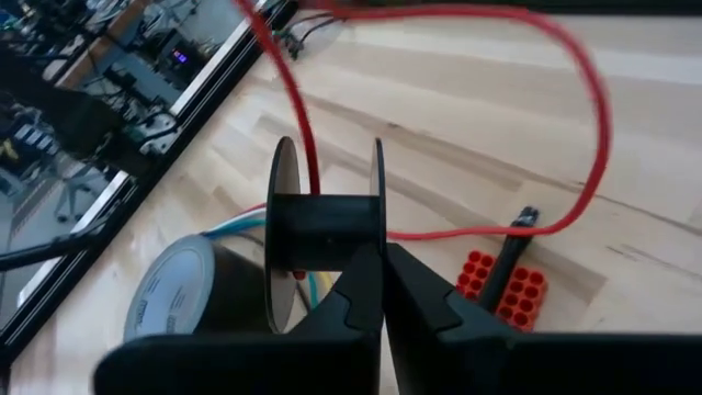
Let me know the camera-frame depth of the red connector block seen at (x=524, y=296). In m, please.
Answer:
0.193 meters
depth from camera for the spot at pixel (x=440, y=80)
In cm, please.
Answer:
33.3 centimeters
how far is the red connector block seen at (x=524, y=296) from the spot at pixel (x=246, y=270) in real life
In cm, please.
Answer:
20.8 centimeters
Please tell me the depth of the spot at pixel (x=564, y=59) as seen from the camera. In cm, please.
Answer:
27.0 centimeters
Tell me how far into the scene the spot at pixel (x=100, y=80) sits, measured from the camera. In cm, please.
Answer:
171.6 centimeters
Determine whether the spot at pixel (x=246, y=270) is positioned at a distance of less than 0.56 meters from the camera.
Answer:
yes
